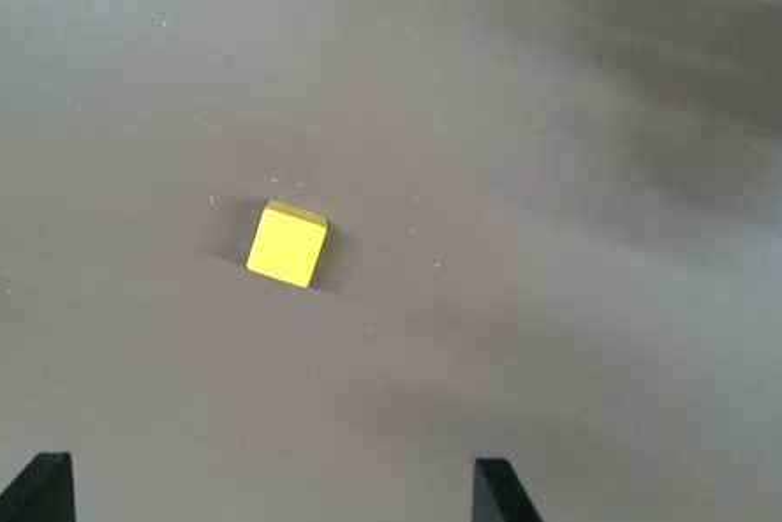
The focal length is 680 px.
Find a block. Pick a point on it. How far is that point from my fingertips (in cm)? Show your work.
Where the fingertips would meet: at (280, 475), depth ≈ 16.4 cm
Block: at (287, 244), depth ≈ 51.3 cm
Ahead = object depth − fingertip depth = 51.3 − 16.4 = 34.9 cm
Right of the fingertips ≈ -1.7 cm
Down from the fingertips ≈ -4.7 cm
Straight-line distance = √(ahead² + right² + down²) = √(34.9² + (-1.7)² + (-4.7)²) = 35.3 cm
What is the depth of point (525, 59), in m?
0.534
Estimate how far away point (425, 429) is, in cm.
58.9
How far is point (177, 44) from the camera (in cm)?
54.2
